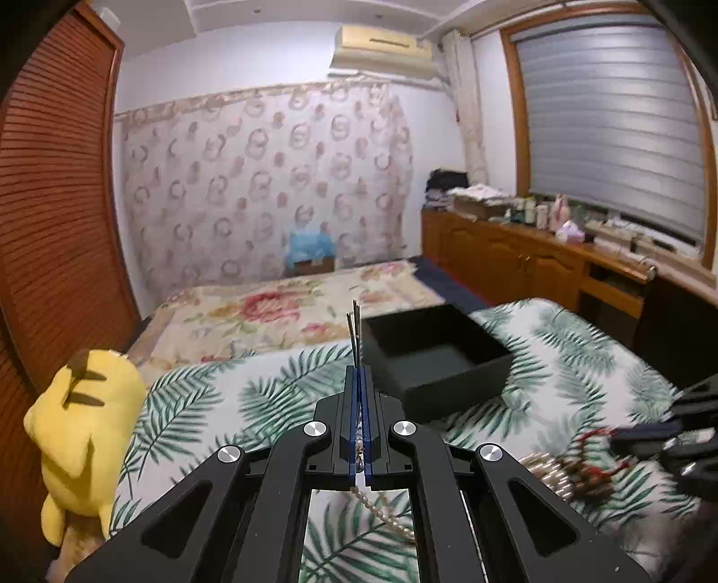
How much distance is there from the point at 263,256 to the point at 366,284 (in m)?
1.054

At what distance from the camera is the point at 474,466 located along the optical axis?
6.3 centimetres

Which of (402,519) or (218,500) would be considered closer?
(218,500)

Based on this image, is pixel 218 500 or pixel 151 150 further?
pixel 151 150

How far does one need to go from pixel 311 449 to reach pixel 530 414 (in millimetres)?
260

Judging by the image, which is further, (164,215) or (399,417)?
(164,215)

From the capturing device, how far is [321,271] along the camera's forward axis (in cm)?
190.1

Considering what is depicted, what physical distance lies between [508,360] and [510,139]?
6.906ft

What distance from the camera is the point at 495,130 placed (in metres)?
1.653

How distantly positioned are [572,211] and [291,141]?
1.960 metres

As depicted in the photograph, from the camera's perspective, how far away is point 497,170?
1789 mm

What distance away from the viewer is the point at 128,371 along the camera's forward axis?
451 mm

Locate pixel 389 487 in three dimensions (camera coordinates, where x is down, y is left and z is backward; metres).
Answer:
(0.053, -0.009, -0.067)

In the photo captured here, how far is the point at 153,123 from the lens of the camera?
50.17 inches

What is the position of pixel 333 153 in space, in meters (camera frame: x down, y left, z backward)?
(-1.150, 0.190, -1.865)

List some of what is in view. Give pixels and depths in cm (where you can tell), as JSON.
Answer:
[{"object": "open black box", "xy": [433, 352], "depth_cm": 34.4}, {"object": "floral bedspread", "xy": [278, 310], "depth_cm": 111.8}, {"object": "wooden cabinet", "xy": [530, 256], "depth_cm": 130.1}, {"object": "yellow plush toy", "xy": [85, 431]}, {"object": "pearl necklace", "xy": [386, 511]}]

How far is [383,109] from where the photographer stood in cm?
180.1

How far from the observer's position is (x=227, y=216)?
1.788 m
